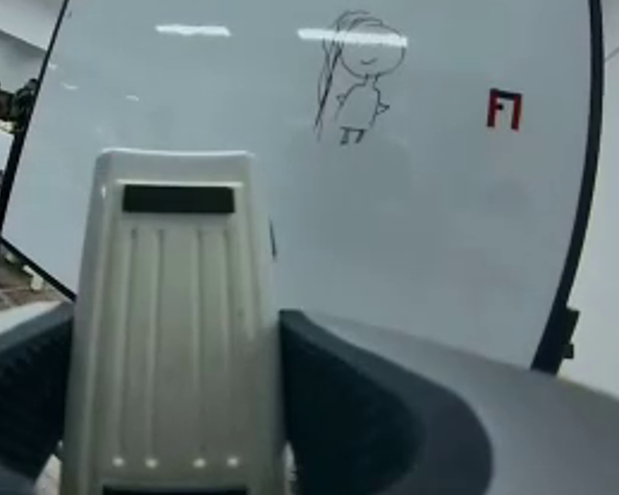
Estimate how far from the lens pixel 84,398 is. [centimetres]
7.7 cm

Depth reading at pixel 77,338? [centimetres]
7.9 cm

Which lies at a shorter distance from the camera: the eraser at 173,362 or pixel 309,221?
the eraser at 173,362

